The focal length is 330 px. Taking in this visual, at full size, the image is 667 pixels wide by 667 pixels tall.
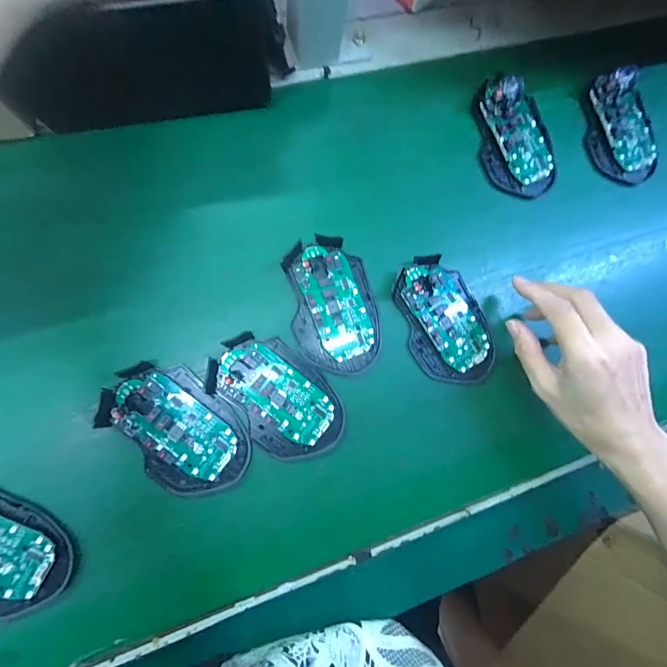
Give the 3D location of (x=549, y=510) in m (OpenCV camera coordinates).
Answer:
(0.190, 0.156, 0.293)

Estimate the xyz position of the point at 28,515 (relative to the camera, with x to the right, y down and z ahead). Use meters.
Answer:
(-0.221, 0.132, 0.242)

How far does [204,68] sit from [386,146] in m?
0.18

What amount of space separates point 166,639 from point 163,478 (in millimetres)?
119

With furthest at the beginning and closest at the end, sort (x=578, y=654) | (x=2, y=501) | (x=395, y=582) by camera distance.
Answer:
(x=578, y=654) > (x=395, y=582) > (x=2, y=501)

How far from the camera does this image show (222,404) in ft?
0.88

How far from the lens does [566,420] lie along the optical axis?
0.821 ft

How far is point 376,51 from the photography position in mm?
306

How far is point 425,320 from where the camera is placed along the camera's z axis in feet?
0.93

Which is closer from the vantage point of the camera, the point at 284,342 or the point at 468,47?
the point at 284,342

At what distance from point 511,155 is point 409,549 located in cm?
37.9

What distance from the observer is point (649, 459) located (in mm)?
229

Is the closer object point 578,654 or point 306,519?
point 306,519

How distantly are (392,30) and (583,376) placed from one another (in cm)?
34.2

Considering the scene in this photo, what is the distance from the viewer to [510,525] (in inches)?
11.42

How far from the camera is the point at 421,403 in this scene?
0.984 feet

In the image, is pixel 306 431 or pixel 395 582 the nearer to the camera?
pixel 306 431

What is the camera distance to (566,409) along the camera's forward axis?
0.25 m

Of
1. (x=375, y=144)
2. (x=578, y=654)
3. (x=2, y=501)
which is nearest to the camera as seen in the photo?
(x=2, y=501)

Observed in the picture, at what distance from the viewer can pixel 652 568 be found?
273mm

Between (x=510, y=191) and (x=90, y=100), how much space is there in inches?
14.82

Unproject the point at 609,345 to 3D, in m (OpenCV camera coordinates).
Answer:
(0.186, 0.008, 0.225)

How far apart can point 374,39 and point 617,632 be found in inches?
23.96
